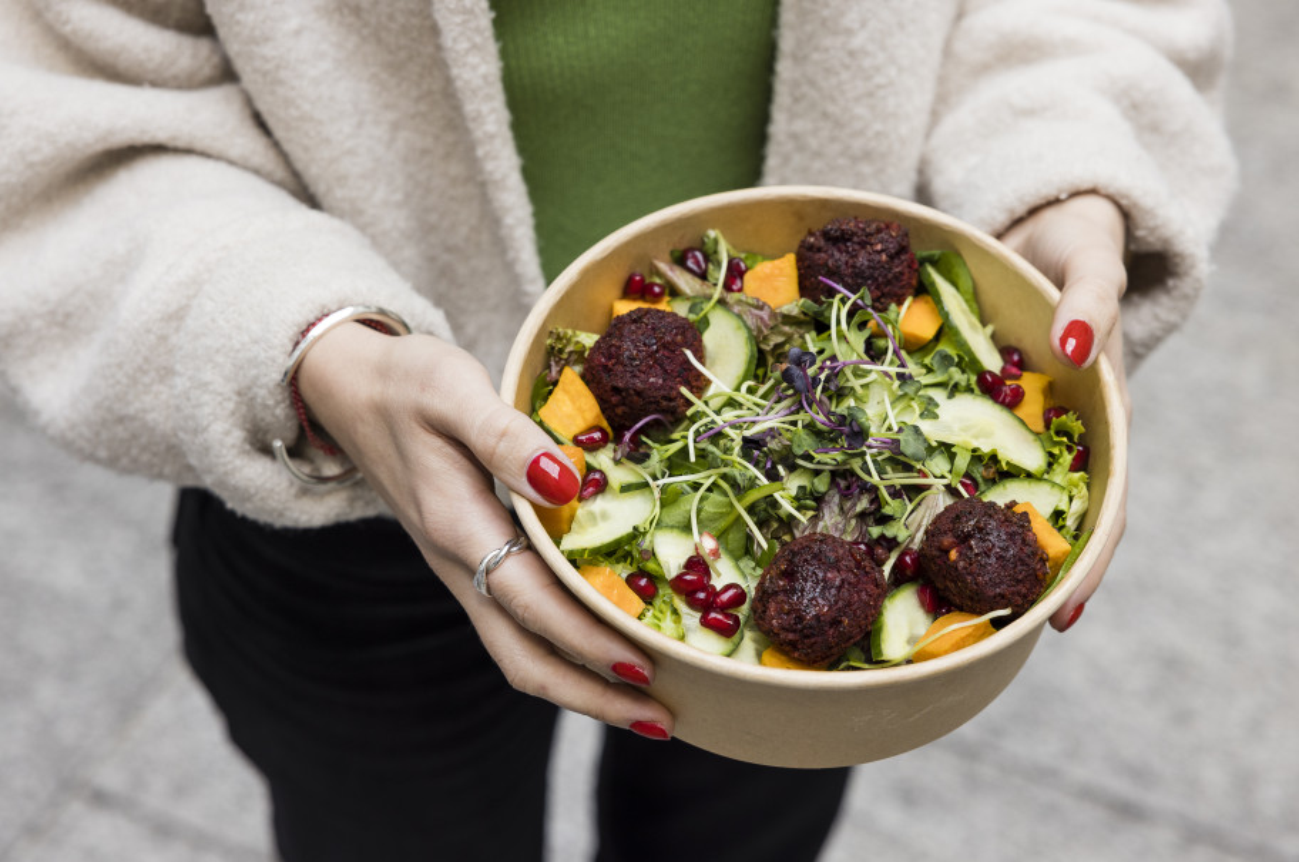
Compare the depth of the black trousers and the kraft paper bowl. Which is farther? black trousers
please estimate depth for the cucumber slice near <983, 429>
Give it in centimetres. 48
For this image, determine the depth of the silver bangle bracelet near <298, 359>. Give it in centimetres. 49
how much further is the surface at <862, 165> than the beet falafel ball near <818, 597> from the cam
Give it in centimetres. 12
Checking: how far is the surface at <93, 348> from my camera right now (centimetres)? 52
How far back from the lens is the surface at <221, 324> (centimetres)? 49
